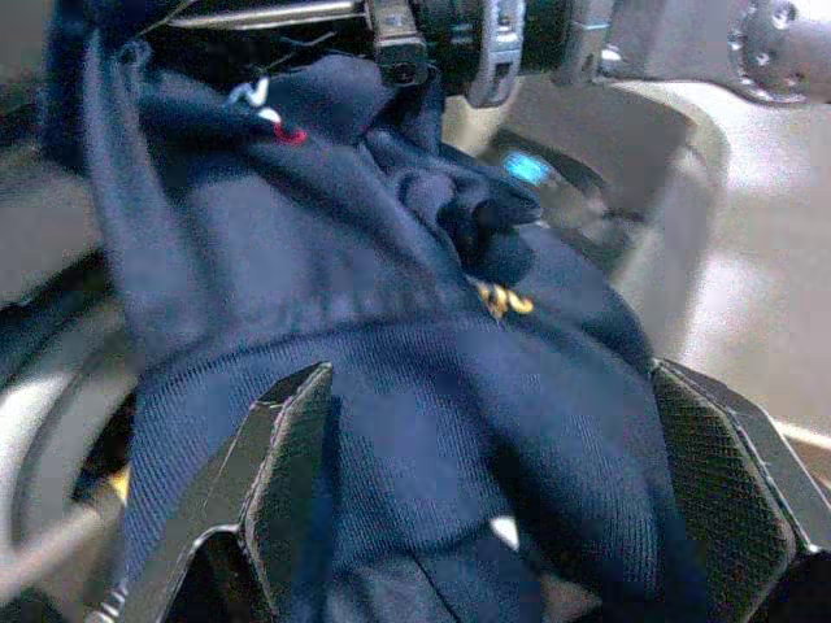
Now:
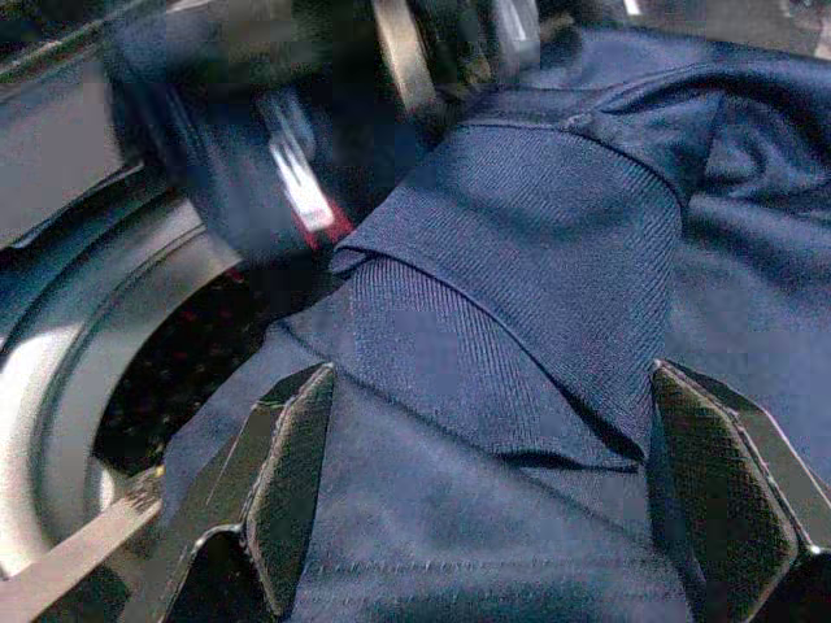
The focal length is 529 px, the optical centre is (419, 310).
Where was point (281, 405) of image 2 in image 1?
on the gripper
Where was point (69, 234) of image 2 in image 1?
[69, 290]
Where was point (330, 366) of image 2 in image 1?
on the gripper
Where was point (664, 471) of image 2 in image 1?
on the gripper
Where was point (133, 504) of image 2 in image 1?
[97, 510]
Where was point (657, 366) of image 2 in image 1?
on the gripper
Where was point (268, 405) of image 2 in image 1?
on the gripper
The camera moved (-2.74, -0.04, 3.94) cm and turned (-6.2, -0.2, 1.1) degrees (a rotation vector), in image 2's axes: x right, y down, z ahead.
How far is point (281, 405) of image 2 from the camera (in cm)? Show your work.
Same point in image 1: it moves with the camera, so can't triangulate
Estimated depth ~ 9.0 cm
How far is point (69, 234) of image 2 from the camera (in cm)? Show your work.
Same point in image 1: (69, 290)
Lens distortion: small
With the camera's turn undone = (69, 290) rotated by (6.2, 0.2, -1.1) degrees = (68, 239)
Shift in y = 239 - 234 = 5 px, too small to triangulate
Estimated depth ~ 36.0 cm
